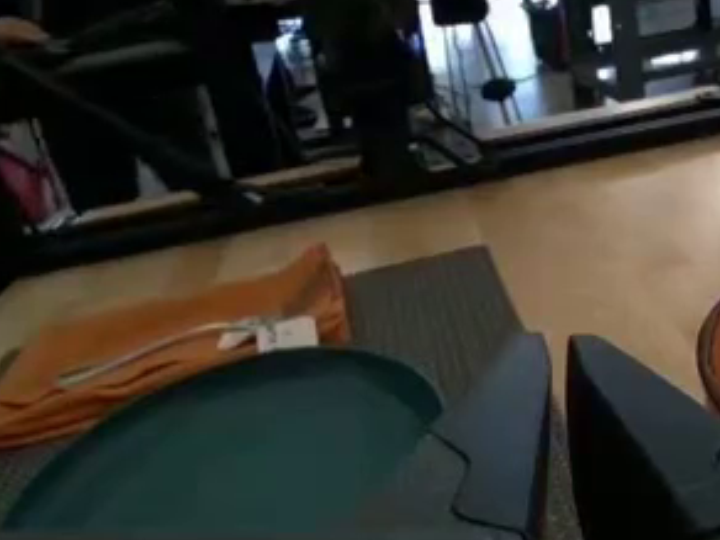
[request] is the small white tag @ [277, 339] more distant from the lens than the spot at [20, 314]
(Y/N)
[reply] N
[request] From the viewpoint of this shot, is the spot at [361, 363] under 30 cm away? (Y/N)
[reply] N
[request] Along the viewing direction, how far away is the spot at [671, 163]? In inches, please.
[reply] approximately 28.8 in
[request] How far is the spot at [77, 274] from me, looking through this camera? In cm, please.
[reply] approximately 79.1 cm
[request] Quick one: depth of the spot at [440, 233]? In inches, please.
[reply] approximately 27.3 in
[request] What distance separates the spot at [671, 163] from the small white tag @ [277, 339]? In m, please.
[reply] approximately 0.440 m
